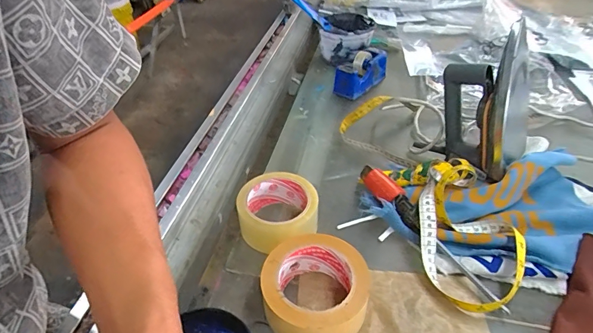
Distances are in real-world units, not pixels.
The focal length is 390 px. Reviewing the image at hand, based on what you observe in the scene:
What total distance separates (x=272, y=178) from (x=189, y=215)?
0.420 feet

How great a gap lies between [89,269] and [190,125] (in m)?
2.003

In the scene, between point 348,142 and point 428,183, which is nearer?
point 428,183

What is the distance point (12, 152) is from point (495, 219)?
50.6 cm

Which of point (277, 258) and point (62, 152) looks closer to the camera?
point (62, 152)

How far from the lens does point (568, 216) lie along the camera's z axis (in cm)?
48.9

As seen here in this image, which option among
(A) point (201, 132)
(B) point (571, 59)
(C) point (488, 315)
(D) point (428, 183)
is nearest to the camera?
(C) point (488, 315)

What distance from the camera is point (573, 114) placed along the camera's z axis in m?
0.681

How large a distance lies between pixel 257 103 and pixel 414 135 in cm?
30.5

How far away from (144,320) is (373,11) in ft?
3.558

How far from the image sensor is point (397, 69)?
850mm

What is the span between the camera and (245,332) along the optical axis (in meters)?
0.389

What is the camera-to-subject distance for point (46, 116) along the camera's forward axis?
0.888 ft

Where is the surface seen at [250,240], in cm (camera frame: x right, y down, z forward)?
(-5.8, 9.4, 48.9)

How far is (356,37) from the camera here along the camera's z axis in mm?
832

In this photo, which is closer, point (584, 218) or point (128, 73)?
point (128, 73)

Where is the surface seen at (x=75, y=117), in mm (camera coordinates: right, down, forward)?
(-169, -37, 294)

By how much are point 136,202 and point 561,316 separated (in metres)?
0.436

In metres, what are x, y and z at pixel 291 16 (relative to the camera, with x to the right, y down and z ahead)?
(-0.013, -0.394, 1.013)

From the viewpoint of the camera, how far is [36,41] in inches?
9.20

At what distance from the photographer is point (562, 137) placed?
2.244 feet

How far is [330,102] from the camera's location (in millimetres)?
761

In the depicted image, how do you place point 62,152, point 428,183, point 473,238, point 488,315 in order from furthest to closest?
point 428,183 > point 473,238 > point 488,315 > point 62,152
